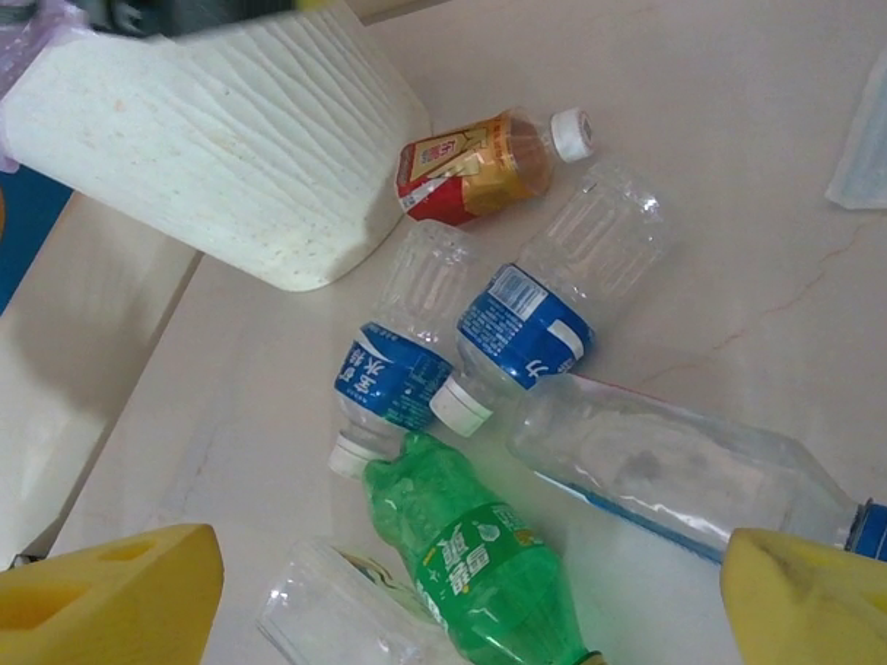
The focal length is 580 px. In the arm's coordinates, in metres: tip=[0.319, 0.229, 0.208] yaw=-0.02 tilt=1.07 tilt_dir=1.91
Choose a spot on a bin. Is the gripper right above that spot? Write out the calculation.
Bin: at (226, 146)
Where the gripper would land: (727, 618)
Gap right in the picture ≈ -0.215 m
Gap up in the picture ≈ 0.271 m
Picture right, in the arm's axes = (cos(yaw), sin(yaw)) = (cos(-0.02), sin(-0.02)) = (1.000, -0.020)
Picture up, in the arm's axes = (-sin(yaw), cos(yaw)) = (0.020, 1.000)
Move = gap right × picture right + gap up × picture up = -0.215 × (1.000, -0.020) + 0.271 × (0.020, 1.000) = (-0.210, 0.275) m
New position = tip + move = (0.319, 0.229) + (-0.210, 0.275) = (0.109, 0.504) m
Length of the move = √((-0.210)² + 0.275²) = 0.346 m
Lined up (within 0.02 m)? 0.346 ≥ 0.02, so no
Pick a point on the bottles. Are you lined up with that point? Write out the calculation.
Bottles: at (525, 340)
Where the gripper would land: (727, 618)
Gap right in the picture ≈ -0.057 m
Gap up in the picture ≈ 0.123 m
Picture right, in the arm's axes = (cos(yaw), sin(yaw)) = (cos(-0.02), sin(-0.02)) = (1.000, -0.020)
Picture up, in the arm's axes = (-sin(yaw), cos(yaw)) = (0.020, 1.000)
Move = gap right × picture right + gap up × picture up = -0.057 × (1.000, -0.020) + 0.123 × (0.020, 1.000) = (-0.055, 0.124) m
New position = tip + move = (0.319, 0.229) + (-0.055, 0.124) = (0.264, 0.353) m
Length of the move = √((-0.055)² + 0.124²) = 0.136 m
Lined up (within 0.02 m)? 0.136 ≥ 0.02, so no
